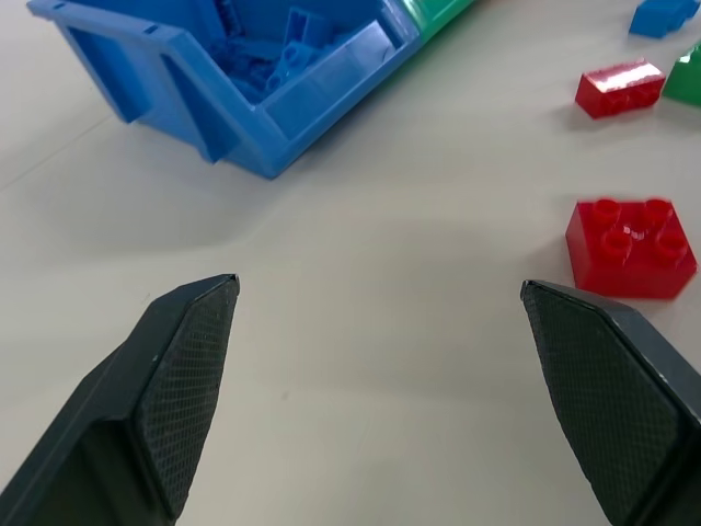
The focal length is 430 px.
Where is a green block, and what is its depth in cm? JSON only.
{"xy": [682, 87], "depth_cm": 20.4}
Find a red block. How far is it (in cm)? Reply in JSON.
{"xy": [629, 247], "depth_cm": 13.9}
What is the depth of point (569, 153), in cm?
19.9
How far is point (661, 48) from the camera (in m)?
0.236
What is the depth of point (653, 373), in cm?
6.2
